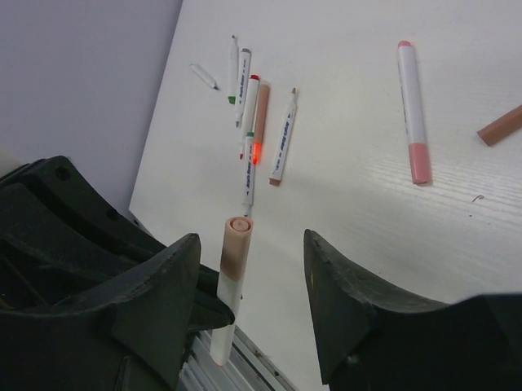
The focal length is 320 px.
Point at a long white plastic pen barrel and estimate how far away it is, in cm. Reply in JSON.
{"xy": [274, 179], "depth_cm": 35.9}
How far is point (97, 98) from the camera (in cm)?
63.6
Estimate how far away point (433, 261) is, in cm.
22.9
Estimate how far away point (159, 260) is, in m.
0.106
